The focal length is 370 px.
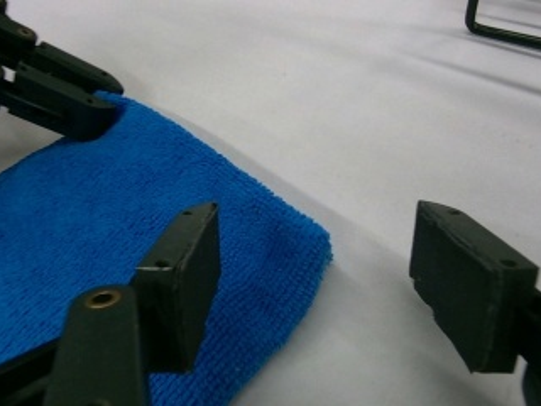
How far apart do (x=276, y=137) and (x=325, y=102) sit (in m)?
0.03

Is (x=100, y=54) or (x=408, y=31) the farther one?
(x=100, y=54)

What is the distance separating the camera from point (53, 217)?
0.509 feet

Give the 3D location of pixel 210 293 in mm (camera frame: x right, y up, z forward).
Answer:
(-14, -21, 86)

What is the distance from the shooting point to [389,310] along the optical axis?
11.5cm

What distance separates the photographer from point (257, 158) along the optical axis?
0.527 feet

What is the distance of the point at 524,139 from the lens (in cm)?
13.4

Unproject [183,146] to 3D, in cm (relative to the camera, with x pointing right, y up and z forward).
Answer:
(-3.6, 2.3, 15.3)

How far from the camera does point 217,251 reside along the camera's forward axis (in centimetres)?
9.3

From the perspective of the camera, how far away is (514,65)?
6.04 inches

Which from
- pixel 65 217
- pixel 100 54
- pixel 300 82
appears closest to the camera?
pixel 65 217

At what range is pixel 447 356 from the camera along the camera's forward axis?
0.10 meters

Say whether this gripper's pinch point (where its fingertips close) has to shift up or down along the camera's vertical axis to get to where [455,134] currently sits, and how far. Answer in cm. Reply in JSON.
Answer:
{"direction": "up", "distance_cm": 3.4}

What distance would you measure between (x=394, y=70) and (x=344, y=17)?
52 millimetres

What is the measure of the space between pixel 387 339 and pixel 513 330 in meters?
0.05

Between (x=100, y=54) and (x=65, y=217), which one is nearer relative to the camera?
(x=65, y=217)

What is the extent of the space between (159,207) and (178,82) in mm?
93

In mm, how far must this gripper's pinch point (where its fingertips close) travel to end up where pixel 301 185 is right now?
38

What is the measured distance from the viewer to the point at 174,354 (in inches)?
2.71

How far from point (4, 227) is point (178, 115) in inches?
3.58

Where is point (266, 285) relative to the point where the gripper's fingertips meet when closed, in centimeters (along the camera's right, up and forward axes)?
(-1.4, -1.6, -1.0)

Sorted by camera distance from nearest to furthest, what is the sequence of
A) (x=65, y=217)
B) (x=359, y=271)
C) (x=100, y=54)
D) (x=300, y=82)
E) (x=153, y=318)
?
1. (x=153, y=318)
2. (x=359, y=271)
3. (x=65, y=217)
4. (x=300, y=82)
5. (x=100, y=54)

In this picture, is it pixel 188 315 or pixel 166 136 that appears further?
pixel 166 136

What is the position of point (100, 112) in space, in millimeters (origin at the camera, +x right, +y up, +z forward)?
(-77, 41, 169)

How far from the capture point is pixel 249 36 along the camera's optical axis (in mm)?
210

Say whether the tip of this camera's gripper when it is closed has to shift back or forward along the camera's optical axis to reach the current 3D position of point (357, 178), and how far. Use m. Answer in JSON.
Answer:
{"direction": "forward", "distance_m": 0.031}

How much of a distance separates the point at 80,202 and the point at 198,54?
0.11 metres
